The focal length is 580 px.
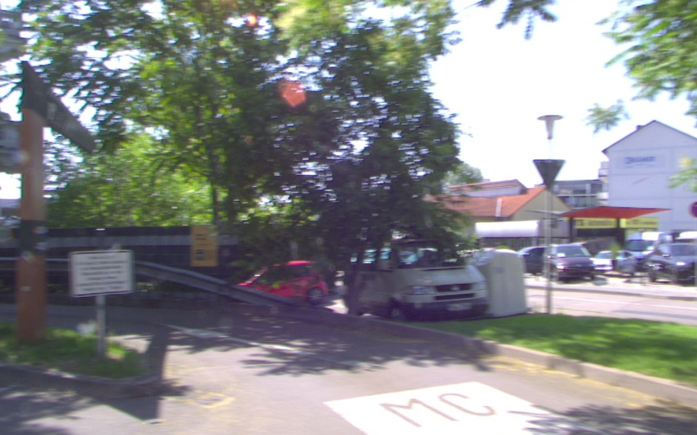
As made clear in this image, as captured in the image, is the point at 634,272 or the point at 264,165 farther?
the point at 634,272

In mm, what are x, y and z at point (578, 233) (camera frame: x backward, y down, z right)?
(-50501, 1359, 20521)

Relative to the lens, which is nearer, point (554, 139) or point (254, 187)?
point (254, 187)

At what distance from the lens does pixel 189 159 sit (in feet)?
46.7

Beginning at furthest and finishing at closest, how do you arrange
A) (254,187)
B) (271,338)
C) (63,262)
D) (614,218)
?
(614,218) → (63,262) → (254,187) → (271,338)

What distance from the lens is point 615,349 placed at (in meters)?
6.53

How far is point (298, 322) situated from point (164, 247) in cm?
465

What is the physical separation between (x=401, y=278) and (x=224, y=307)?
3484 millimetres

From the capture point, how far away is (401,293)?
37.0ft

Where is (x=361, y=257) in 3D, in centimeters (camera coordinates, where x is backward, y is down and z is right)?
(-1120, 76, 27)

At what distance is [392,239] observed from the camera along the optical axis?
35.9 feet

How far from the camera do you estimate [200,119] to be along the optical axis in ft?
47.2

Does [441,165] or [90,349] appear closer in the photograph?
[90,349]

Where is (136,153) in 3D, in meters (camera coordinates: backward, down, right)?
(-18.79, -1.92, -6.67)

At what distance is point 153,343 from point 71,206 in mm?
12635

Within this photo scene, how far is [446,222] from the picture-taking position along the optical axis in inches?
418

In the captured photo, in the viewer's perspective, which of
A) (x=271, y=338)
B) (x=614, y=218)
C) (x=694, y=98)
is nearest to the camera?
(x=271, y=338)

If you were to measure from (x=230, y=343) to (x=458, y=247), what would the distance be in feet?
17.6

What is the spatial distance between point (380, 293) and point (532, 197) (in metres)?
51.9

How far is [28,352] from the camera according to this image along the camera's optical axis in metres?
6.45

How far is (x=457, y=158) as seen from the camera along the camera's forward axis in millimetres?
13817

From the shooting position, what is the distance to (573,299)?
19072 millimetres

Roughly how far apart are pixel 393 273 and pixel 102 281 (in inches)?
251
